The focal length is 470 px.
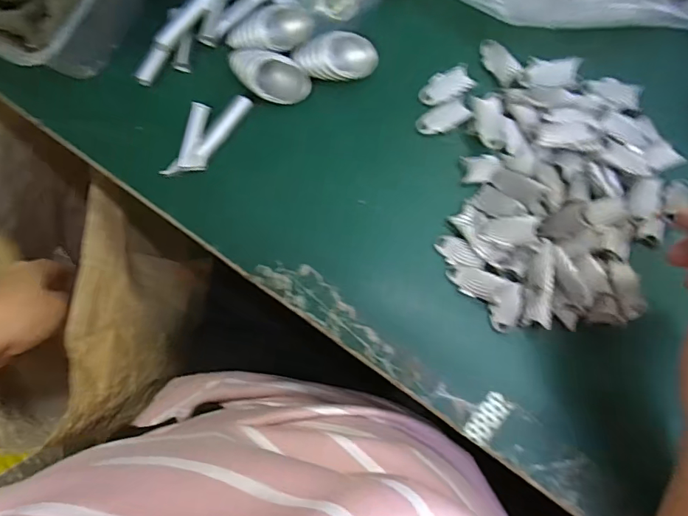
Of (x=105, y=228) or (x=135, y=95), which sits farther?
(x=105, y=228)

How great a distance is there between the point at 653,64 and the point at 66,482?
37.2cm

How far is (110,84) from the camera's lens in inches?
11.52

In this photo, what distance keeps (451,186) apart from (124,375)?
0.316 meters

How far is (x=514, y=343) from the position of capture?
270 millimetres

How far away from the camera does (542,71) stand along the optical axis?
10.79 inches

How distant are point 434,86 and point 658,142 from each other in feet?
0.409

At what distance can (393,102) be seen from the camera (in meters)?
0.283

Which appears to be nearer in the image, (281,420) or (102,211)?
(281,420)

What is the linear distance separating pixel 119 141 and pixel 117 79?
0.039 meters

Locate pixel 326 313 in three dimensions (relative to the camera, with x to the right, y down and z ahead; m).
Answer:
(-0.011, 0.032, 0.266)

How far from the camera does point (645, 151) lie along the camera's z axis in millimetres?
265

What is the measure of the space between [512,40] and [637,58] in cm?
7.4

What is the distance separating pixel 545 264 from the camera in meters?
0.252

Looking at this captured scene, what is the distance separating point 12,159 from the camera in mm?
495

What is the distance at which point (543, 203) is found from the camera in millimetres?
255

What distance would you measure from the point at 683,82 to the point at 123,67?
1.118ft

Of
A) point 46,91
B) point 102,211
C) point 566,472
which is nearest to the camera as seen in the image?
point 566,472

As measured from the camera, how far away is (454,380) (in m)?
0.286

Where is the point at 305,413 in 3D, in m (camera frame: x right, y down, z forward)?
(-0.024, 0.093, 0.278)

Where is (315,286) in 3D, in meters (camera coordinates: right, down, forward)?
(-0.017, 0.016, 0.268)

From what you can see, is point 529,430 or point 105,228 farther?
point 105,228

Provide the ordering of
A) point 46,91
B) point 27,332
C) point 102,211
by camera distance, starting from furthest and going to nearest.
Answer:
point 102,211, point 27,332, point 46,91
